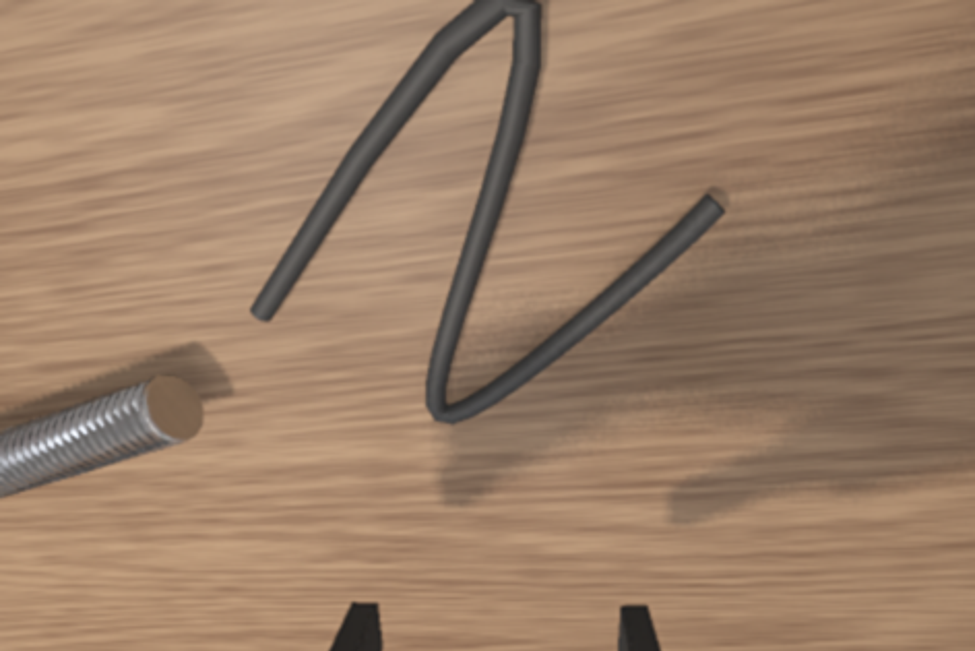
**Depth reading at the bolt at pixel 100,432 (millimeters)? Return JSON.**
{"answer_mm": 167}

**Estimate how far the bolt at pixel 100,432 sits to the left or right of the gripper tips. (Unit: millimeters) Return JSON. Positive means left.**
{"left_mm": 107}

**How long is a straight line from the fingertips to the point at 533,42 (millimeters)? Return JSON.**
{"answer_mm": 139}

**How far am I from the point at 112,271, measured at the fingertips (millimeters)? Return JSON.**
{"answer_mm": 141}

